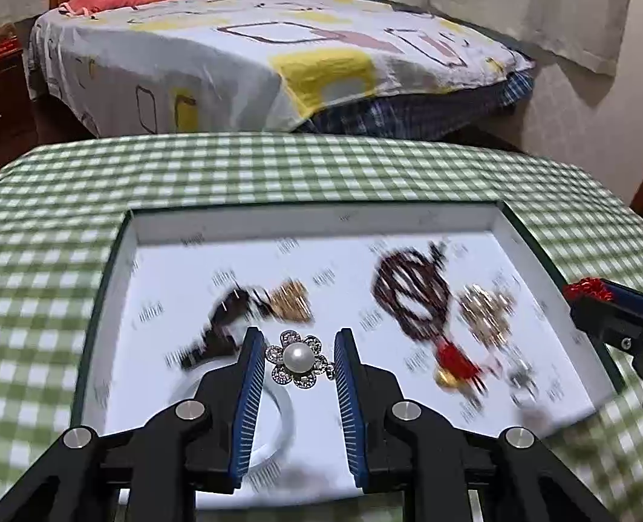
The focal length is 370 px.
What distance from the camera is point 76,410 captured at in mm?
144

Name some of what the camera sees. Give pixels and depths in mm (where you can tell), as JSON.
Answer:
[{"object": "bed", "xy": [276, 50], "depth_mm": 520}, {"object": "dark beaded bracelet", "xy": [413, 292]}, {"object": "pearl flower brooch", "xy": [298, 360], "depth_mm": 122}, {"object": "shallow white tray", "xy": [317, 221], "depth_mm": 299}]

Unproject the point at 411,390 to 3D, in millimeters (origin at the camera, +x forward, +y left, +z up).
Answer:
(215, -56, -79)

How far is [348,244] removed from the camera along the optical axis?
305 mm

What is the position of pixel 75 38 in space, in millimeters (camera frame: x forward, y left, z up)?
(940, 873, 798)

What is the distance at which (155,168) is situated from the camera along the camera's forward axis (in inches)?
15.60

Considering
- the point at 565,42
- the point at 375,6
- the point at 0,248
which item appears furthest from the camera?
the point at 375,6

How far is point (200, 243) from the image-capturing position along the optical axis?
28.6 centimetres

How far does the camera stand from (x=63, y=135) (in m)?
1.443

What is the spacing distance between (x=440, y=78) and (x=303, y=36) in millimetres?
359

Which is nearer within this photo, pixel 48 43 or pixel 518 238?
pixel 518 238

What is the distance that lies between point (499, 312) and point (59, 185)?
48.0 centimetres

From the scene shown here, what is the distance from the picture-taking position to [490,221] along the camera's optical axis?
33.4cm

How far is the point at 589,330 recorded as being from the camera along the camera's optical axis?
0.144 metres

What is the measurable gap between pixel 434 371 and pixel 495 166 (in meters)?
0.390

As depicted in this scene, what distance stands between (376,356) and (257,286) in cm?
9.6

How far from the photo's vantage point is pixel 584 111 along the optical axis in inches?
49.62

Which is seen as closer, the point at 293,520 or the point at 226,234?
the point at 293,520
